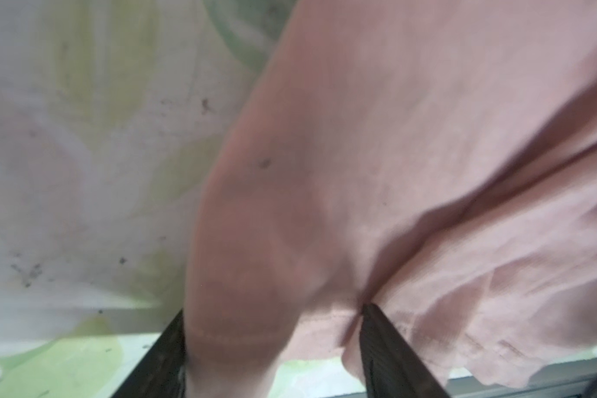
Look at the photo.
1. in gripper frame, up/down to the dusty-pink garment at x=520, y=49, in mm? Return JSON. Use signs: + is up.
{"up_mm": 80}
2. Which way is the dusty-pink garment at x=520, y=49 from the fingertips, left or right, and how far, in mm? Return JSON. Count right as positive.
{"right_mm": 47}
